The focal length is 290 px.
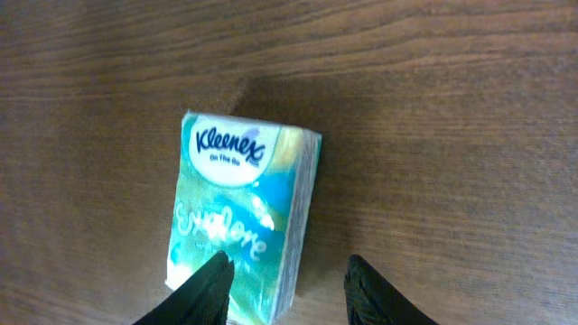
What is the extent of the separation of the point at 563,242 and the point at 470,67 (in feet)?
0.204

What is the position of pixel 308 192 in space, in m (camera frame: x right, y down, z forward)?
(0.009, 0.012, 0.116)

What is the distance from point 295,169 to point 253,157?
1.5cm

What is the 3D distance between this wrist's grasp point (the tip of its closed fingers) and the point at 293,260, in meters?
0.019

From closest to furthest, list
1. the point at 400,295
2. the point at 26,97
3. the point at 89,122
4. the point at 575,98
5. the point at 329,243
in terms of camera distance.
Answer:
1. the point at 400,295
2. the point at 575,98
3. the point at 329,243
4. the point at 89,122
5. the point at 26,97

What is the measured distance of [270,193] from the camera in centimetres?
9.8

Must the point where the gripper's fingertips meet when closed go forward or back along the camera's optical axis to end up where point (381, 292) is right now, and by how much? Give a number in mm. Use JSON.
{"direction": "back", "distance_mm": 27}

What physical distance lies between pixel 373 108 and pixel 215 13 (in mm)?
92

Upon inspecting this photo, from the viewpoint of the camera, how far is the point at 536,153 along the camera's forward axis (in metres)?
0.092

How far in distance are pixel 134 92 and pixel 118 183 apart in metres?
0.056

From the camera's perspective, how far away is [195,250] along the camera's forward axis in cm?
11.2

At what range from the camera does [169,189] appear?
0.522ft

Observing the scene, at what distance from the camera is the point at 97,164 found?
0.608ft

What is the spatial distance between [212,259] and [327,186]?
56 mm

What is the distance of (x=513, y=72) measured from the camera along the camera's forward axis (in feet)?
0.309

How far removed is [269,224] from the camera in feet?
0.326

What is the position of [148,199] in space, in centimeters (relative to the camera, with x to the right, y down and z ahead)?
(-7.8, 2.1, 16.6)

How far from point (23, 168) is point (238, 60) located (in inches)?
8.14

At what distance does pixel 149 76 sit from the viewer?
164 mm

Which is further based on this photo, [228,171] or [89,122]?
[89,122]

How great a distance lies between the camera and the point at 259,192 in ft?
0.327

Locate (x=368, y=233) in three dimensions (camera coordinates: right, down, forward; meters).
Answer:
(0.032, 0.028, 0.115)

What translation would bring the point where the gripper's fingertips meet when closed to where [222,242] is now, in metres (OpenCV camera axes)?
(-0.023, -0.006, 0.012)

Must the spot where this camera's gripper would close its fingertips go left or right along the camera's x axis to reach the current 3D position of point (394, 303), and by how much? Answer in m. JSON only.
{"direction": "right", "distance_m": 0.023}

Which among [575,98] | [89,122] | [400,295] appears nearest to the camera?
[400,295]

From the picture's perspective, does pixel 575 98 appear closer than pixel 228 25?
Yes

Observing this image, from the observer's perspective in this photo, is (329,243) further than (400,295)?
Yes
